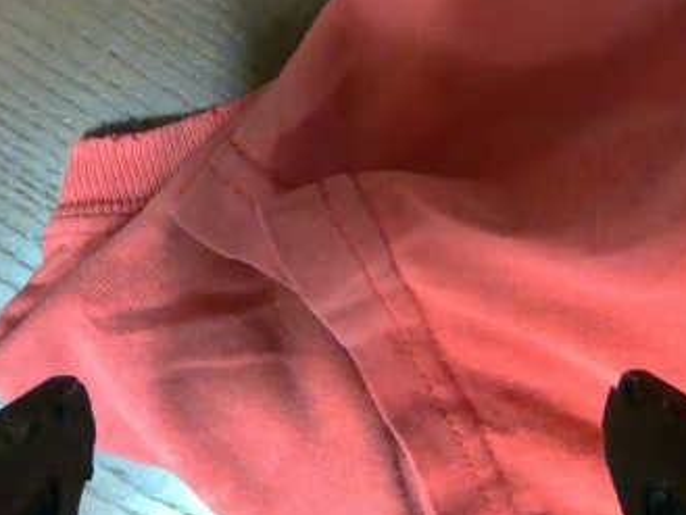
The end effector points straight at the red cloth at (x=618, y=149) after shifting 56 millimeters right and 14 millimeters up.
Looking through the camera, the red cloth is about 141 millimeters away.
